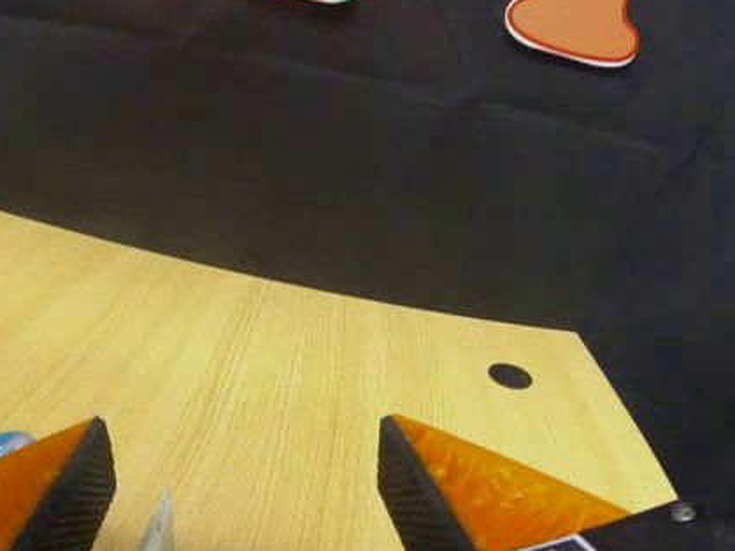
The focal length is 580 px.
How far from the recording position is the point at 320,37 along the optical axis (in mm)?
526

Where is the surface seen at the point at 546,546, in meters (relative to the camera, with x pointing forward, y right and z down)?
(0.088, 0.035, 0.056)

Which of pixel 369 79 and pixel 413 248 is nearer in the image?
pixel 369 79

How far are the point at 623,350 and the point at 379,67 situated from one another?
545 millimetres

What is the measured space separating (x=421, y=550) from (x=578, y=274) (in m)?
0.62

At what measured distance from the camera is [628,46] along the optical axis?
526mm

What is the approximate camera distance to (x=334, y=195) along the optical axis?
0.63m

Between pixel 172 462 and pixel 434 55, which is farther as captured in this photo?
pixel 434 55

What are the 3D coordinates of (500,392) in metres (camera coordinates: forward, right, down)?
(0.586, 0.146, 0.144)

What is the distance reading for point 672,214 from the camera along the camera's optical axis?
631mm

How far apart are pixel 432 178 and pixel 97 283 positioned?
39.8 centimetres

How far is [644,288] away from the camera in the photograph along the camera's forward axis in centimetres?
68.8

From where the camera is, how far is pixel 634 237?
2.130 feet

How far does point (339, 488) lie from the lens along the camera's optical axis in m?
0.41

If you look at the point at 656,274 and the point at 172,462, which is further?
the point at 656,274

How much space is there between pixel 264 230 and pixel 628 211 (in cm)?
44.2

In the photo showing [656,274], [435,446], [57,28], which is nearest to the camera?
[435,446]

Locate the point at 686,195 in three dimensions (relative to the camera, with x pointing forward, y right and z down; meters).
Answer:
(0.616, 0.403, -0.088)

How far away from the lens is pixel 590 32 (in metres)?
0.52

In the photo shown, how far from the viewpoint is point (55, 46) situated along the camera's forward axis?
520 mm

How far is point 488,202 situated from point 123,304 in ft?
1.38

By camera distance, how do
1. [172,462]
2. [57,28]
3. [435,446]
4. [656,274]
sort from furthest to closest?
1. [656,274]
2. [57,28]
3. [172,462]
4. [435,446]

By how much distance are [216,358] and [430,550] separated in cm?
44.6
